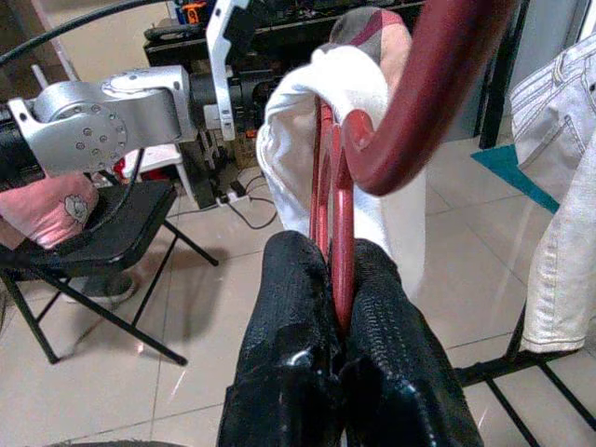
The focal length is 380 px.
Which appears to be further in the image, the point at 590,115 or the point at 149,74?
the point at 590,115

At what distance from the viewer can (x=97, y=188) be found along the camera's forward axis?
43.37 inches

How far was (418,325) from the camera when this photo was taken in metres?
0.06

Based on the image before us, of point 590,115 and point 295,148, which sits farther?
point 590,115

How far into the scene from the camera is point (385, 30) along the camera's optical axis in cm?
21.4

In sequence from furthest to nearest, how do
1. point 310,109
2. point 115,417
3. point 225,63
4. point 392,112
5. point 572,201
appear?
point 115,417 > point 572,201 > point 225,63 > point 310,109 > point 392,112

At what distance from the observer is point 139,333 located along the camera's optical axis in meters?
0.98

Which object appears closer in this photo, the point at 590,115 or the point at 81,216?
the point at 590,115

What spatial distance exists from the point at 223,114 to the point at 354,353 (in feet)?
0.86

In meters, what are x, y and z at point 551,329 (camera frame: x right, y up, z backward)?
(0.302, -0.134, -0.441)

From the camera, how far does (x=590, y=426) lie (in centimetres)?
77.8

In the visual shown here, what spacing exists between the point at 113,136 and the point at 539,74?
23.33 inches

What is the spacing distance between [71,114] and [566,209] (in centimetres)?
49.5

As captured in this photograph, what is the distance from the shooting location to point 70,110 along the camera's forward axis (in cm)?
25.3

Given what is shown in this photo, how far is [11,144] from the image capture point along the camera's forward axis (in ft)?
0.82

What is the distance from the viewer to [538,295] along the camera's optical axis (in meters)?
0.45

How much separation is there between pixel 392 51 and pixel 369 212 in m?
0.14

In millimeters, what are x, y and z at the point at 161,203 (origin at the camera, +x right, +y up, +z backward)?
(-370, 36, -1017)

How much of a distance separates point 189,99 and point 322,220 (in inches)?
8.56

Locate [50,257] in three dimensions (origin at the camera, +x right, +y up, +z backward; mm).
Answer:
(-604, -100, -910)

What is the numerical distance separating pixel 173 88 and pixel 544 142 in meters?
0.51

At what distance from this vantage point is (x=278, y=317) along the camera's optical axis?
0.06m

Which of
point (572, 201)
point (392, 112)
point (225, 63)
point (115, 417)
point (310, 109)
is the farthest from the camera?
point (115, 417)
